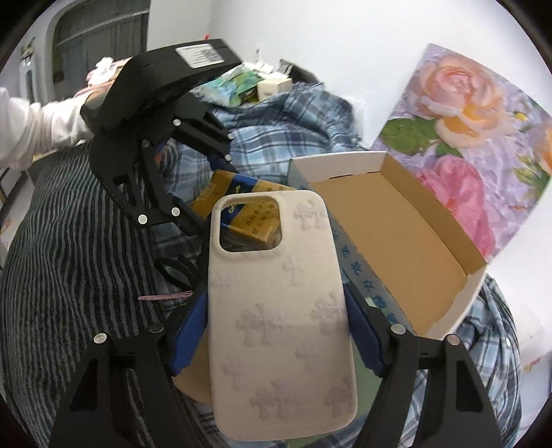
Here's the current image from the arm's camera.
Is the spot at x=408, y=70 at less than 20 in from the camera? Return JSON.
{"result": true}
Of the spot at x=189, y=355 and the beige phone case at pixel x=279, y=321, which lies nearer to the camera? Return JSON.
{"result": "spot at x=189, y=355"}
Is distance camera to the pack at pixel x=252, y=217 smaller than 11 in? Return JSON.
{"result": true}
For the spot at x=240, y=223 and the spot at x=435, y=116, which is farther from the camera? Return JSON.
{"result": "spot at x=435, y=116"}
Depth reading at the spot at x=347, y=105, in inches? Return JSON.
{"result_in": 14.9}
